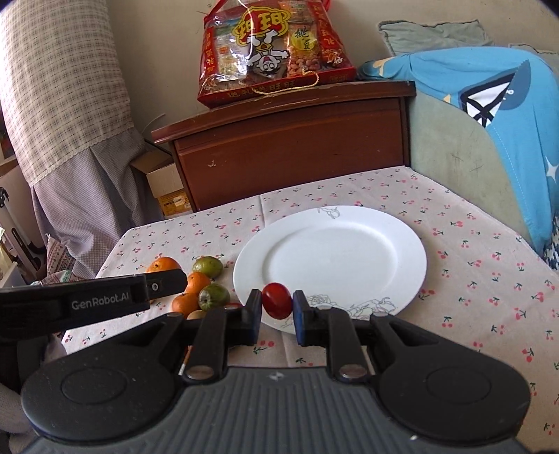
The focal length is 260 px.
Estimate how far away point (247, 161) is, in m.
0.462
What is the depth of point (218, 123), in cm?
41.0
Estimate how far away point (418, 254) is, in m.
0.236
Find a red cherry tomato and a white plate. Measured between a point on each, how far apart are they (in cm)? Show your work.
Red cherry tomato: at (276, 297), depth ≈ 13.4 cm
White plate: at (358, 261), depth ≈ 26.6 cm
Offset in the image plane ≈ 8.7 cm
Depth offset = 26.6 - 13.4 = 13.2 cm
Straight-line distance = √(offset in the image plane² + depth offset²) = √(8.7² + 13.2²) = 15.8 cm
